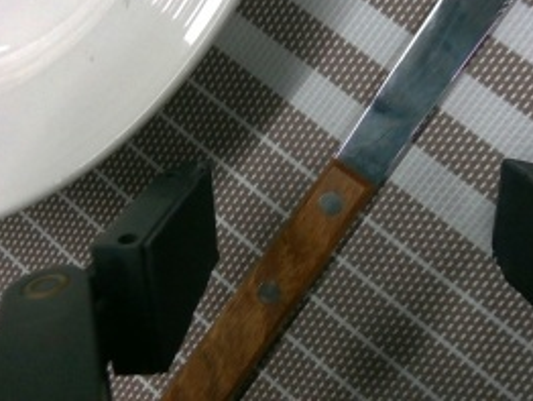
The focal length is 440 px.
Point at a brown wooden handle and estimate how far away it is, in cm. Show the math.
Position in the image: (241, 334)
Edge pixels: (247, 277), (292, 309)
Apparent size = sqrt((292 - 247)^2 + (309 - 277)^2) = 55 px
Actual size: about 1.5 cm
Depth = focal length * actual size / apparent size = 440 * 1.5 / 55 = 12.0 cm
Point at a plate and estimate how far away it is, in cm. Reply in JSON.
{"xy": [60, 9], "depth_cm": 12.7}
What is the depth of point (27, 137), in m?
0.10
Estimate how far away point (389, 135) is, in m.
0.12
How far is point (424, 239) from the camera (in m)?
0.12
